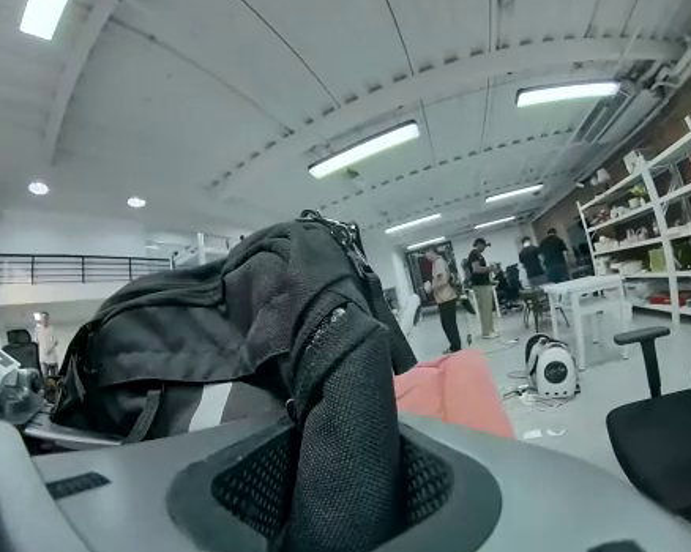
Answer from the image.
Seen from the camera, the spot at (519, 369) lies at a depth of 6.9 ft.
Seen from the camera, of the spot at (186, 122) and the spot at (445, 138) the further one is the spot at (445, 138).
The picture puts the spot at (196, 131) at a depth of 6.1 ft.
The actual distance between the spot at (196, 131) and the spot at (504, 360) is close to 13.6 ft.
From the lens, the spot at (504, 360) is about 8.1 ft away.
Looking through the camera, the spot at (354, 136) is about 8.3 ft away.
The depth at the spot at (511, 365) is 7.5 ft.
